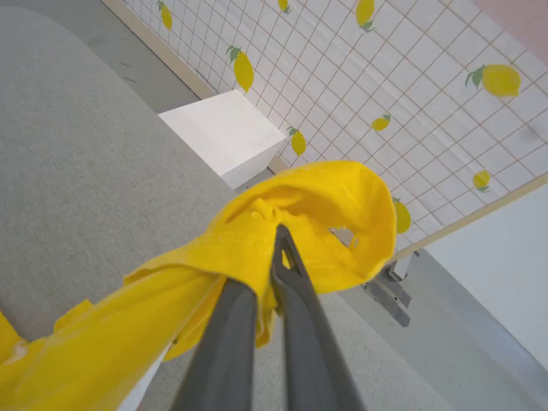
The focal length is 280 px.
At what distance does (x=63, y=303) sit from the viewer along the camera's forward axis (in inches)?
8.21

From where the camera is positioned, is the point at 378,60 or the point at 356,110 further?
the point at 356,110

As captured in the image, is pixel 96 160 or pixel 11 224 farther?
pixel 96 160

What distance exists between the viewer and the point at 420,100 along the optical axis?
586 millimetres

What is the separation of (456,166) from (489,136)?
0.08m

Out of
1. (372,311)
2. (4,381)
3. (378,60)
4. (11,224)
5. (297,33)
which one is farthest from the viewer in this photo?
(372,311)

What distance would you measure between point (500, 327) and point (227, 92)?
1.12 meters

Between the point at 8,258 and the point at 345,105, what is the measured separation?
2.199 ft

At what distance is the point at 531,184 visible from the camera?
547 mm

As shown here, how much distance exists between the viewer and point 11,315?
190mm

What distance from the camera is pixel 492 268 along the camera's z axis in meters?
0.81

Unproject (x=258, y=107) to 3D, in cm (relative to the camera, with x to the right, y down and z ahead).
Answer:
(-4.7, -29.1, 82.6)

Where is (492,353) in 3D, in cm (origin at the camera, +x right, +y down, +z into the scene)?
(72.5, 49.1, 95.0)

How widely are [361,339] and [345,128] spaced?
516 mm

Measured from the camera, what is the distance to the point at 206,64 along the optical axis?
0.86 m

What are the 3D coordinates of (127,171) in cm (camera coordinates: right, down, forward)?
(-16.3, -3.8, 30.1)

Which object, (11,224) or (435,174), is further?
(435,174)

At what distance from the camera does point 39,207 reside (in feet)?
0.78

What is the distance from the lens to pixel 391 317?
84.7 cm

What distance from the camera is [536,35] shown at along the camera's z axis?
1.470 feet

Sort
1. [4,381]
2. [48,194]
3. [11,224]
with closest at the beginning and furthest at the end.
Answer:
[4,381], [11,224], [48,194]

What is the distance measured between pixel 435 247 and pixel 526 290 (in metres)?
0.24

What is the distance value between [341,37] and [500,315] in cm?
91.5
